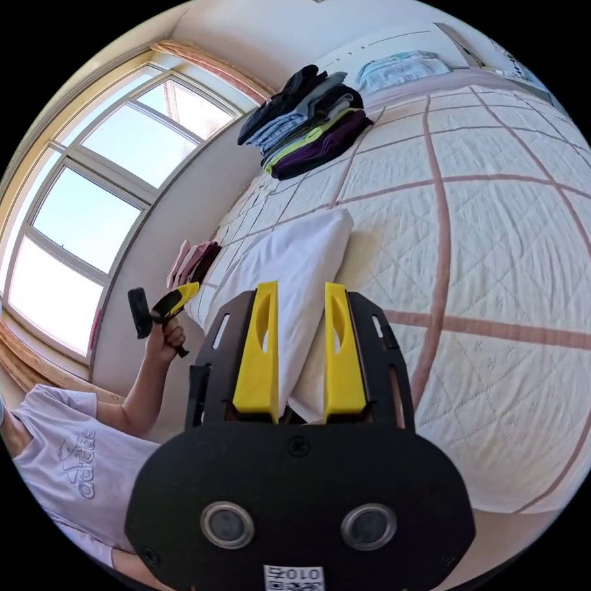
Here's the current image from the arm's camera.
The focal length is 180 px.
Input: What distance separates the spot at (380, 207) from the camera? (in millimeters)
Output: 215 millimeters.
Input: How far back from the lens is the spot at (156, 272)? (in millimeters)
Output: 1003 millimeters.
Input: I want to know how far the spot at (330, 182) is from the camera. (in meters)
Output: 0.349 meters.
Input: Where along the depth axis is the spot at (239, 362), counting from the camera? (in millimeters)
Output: 72 millimeters.
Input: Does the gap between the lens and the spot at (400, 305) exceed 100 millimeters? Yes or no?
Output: Yes.
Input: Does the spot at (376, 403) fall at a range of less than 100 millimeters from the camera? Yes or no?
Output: Yes.
